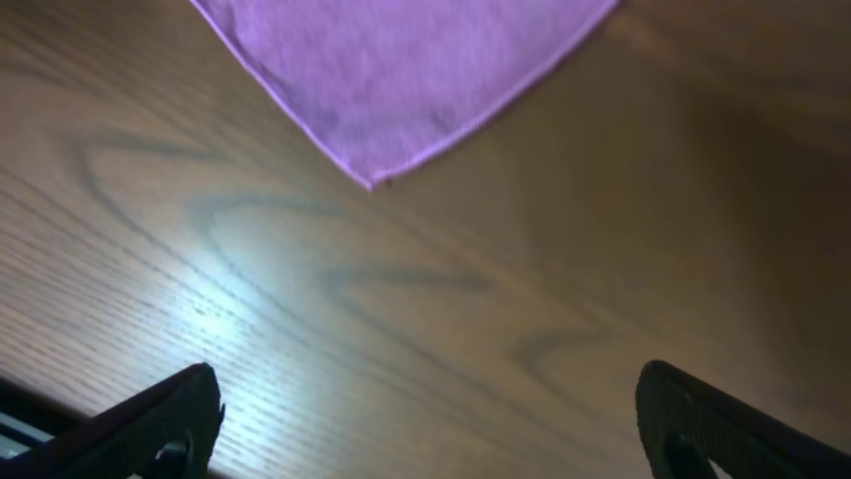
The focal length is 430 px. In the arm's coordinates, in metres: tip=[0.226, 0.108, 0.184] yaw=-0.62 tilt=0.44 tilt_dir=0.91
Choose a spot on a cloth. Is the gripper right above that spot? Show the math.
Cloth: at (388, 73)
Going straight down, the gripper lands at: (417, 293)
Offset right in the picture: about -0.020 m
Offset up in the picture: about 0.144 m
Picture right, in the arm's axes = (cos(yaw), sin(yaw)) = (cos(-0.62), sin(-0.62)) = (0.814, -0.581)
Picture up, in the arm's axes = (-sin(yaw), cos(yaw)) = (0.581, 0.814)
Move = offset right * picture right + offset up * picture up = -0.020 * (0.814, -0.581) + 0.144 * (0.581, 0.814) = (0.067, 0.129) m
New position = tip + move = (0.226, 0.108) + (0.067, 0.129) = (0.293, 0.237) m
Length of the move = sqrt(0.067^2 + 0.129^2) = 0.145 m
Lined up (within 0.02 m)? 0.145 >= 0.02, so no
